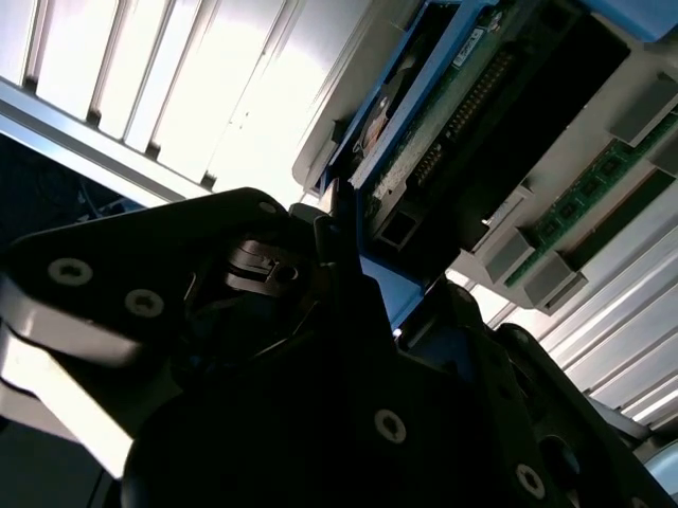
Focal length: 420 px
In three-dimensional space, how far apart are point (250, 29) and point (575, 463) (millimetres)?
245 mm

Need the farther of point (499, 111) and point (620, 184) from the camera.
point (620, 184)

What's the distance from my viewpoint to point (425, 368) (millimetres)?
90 mm

